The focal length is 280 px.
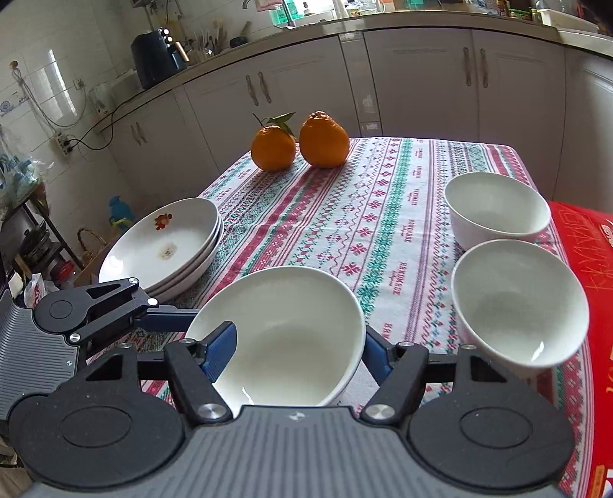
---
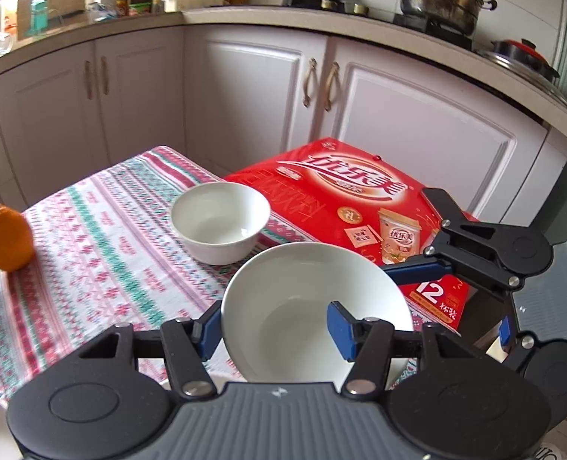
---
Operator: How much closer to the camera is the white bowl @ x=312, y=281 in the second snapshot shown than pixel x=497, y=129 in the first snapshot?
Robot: 57.8 cm
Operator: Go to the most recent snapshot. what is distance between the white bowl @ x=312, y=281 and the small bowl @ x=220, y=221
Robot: ~19.1 cm
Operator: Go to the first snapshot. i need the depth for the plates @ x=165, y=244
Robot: ~37.8 cm
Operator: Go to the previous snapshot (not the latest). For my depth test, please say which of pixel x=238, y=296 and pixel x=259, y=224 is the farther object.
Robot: pixel x=259, y=224
